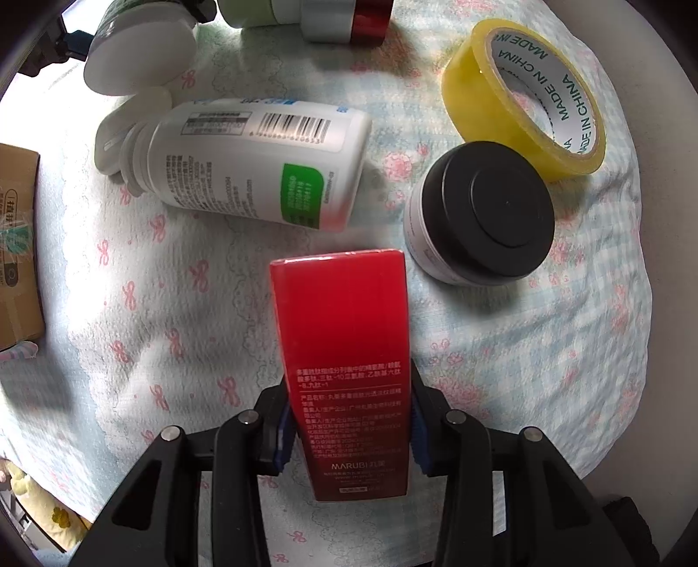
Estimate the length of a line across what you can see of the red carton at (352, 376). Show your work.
Physical size ≈ 4.0 cm
Opposite edges: (287, 382), (408, 371)
Size in the image = √((408 - 287)² + (382 - 371)²) = 121 px
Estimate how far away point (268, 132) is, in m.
0.065
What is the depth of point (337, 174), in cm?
7.0
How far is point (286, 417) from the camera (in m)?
0.081
